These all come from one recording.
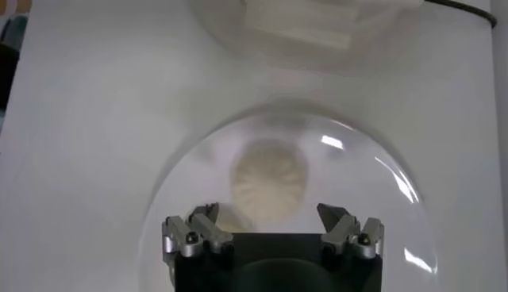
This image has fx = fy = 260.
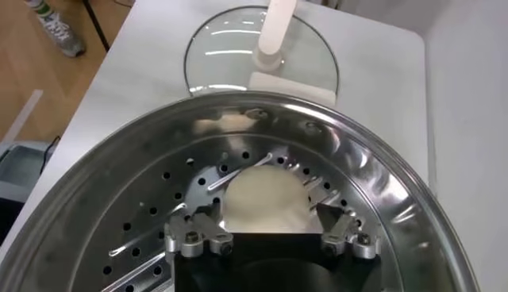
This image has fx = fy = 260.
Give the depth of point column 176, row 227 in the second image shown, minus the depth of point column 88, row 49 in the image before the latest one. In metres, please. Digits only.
-0.146
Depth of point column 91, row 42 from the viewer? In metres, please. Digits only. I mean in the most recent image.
1.346
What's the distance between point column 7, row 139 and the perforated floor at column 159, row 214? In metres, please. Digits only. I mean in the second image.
1.339
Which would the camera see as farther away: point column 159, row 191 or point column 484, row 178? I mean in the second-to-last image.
point column 484, row 178
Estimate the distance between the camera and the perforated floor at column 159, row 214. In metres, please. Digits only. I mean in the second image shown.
0.231
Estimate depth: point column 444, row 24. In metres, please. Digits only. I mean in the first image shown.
0.350
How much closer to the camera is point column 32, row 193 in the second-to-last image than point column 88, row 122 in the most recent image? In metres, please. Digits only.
0.129
